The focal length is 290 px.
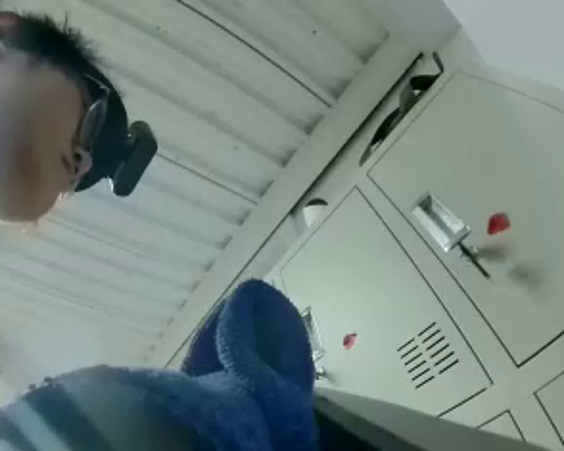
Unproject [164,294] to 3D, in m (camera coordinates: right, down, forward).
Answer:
(-0.943, 0.546, 2.182)

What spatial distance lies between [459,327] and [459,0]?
4.756 ft

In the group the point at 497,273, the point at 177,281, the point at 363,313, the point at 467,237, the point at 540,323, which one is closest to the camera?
the point at 540,323

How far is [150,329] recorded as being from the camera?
240.0 centimetres

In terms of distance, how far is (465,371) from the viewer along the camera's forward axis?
0.892 feet

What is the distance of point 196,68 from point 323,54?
649 mm

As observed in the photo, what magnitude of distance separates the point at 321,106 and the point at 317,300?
1321mm

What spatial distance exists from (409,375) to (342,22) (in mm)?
1579

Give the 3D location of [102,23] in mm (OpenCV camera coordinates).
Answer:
(-845, -966, 1105)

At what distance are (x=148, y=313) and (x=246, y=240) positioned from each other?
1.20 meters

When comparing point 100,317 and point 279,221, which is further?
point 100,317

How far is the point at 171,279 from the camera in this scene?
2104 mm

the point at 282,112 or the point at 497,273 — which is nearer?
the point at 497,273

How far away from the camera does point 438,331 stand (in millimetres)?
322

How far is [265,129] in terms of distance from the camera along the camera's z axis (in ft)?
5.22

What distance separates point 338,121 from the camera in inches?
58.72

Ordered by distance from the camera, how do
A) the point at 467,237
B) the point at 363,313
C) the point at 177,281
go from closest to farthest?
1. the point at 467,237
2. the point at 363,313
3. the point at 177,281

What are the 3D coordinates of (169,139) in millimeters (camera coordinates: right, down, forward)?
(-613, -477, 1511)

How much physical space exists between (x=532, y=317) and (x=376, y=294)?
0.22 meters

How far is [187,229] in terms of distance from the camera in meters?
1.87

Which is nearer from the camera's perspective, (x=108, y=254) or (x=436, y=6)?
(x=436, y=6)

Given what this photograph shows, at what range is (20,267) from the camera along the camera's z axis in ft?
5.79

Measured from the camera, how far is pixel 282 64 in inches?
54.88
